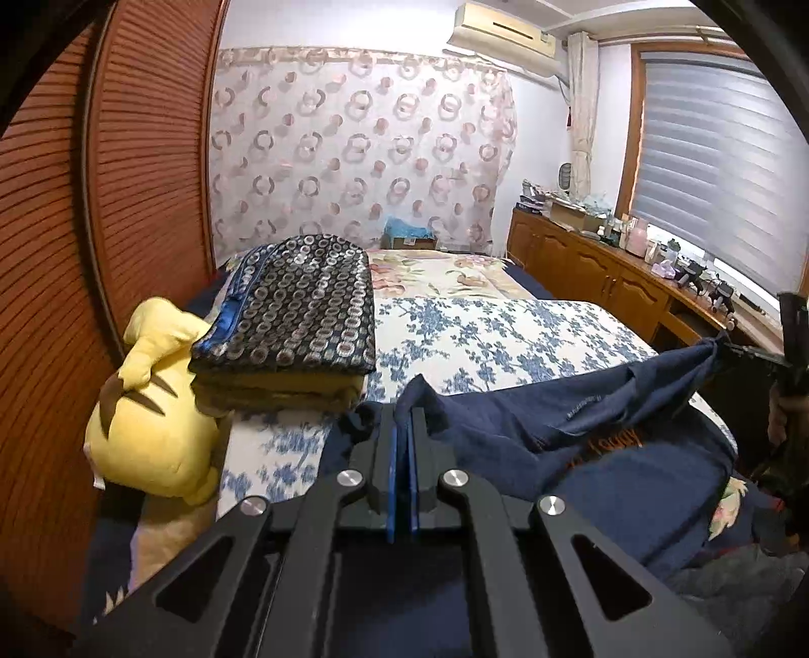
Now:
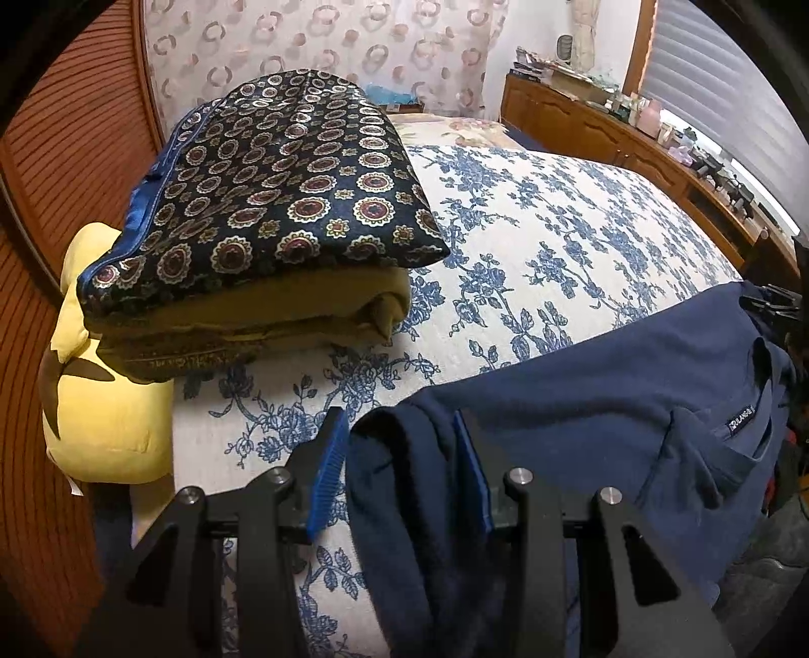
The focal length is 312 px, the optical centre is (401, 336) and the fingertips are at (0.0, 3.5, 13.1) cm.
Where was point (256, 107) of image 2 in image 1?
[296, 264]
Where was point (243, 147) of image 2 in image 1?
[289, 297]
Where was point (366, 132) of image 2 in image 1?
[353, 302]
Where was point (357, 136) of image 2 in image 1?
[348, 305]
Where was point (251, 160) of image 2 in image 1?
[293, 307]
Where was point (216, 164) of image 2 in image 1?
[273, 303]
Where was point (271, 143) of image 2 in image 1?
[304, 299]
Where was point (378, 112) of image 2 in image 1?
[365, 284]
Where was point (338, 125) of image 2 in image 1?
[340, 294]
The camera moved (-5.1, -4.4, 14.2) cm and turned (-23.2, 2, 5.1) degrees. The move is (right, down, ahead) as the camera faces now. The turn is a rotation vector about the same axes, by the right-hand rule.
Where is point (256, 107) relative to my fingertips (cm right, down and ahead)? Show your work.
Match in image 1: (296, 264)
Lens distortion: too large to triangulate
Depth ≈ 18.5 cm
Right of the camera ≈ -12.1 cm
Down from the camera ≈ -19.1 cm
From the fingertips = (right, down, depth) − fingertips = (-12.1, -19.1, 18.5) − (0.0, 3.5, 13.1) = (-12.1, -22.6, 5.4) cm
Between the fingers? no
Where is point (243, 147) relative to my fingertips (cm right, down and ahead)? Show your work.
Match in image 1: (289, 297)
Lens distortion: too large to triangulate
Depth ≈ 14.6 cm
Right of the camera ≈ -9.6 cm
Down from the camera ≈ -11.5 cm
From the fingertips = (right, down, depth) − fingertips = (-9.6, -11.5, 14.6) − (0.0, 3.5, 13.1) = (-9.6, -15.0, 1.5) cm
Between the fingers? no
